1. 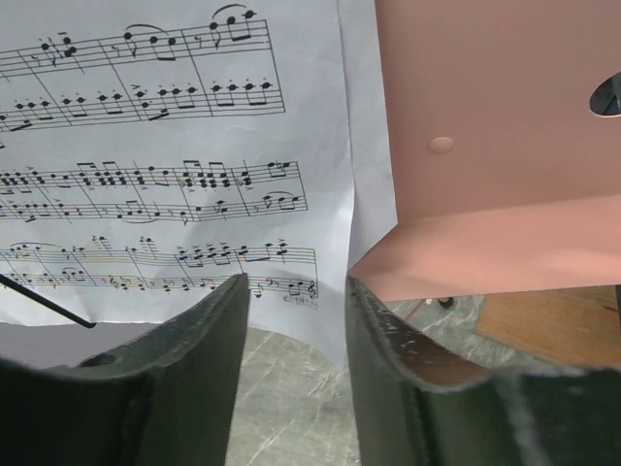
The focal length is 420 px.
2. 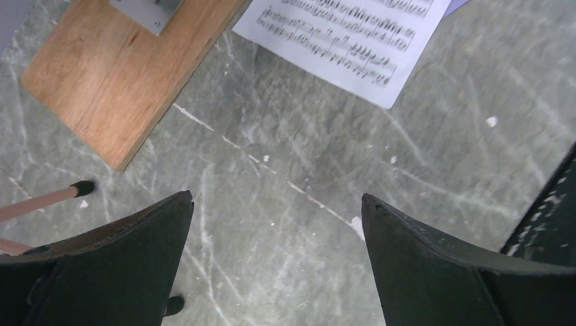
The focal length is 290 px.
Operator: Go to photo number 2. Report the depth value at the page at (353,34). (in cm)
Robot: About 33.8 cm.
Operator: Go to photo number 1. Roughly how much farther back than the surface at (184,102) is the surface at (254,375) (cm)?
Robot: Estimated 47.7 cm.
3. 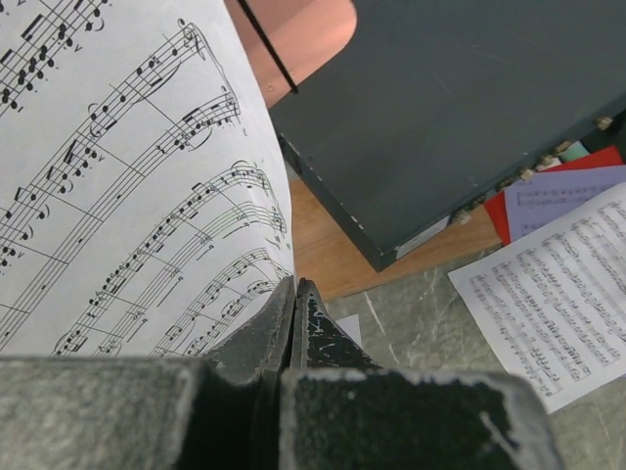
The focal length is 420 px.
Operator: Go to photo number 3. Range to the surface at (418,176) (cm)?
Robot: 32.2 cm from the camera.
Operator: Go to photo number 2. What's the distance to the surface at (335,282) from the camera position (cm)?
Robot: It's roughly 31.7 cm from the lens.
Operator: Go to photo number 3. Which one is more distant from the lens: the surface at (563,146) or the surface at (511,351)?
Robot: Looks like the surface at (511,351).
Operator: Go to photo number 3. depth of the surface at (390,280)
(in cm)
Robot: Maybe 61.2 cm.
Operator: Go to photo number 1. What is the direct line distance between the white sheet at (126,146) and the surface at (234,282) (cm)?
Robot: 5.2 cm or so.
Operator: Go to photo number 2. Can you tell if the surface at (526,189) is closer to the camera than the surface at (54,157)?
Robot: yes
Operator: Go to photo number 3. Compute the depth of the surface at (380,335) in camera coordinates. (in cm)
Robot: It's roughly 57.6 cm from the lens.
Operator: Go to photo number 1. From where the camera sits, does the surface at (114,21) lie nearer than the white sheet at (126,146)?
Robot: yes
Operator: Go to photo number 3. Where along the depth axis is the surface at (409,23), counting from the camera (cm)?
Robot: It's roughly 41.4 cm from the lens.
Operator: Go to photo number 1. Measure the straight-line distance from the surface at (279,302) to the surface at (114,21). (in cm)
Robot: I get 11.8 cm.
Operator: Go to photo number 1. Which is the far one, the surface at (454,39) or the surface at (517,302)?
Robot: The farther one is the surface at (517,302).
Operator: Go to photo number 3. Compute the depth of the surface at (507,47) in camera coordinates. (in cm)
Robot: The camera is 38.1 cm from the surface at (507,47).
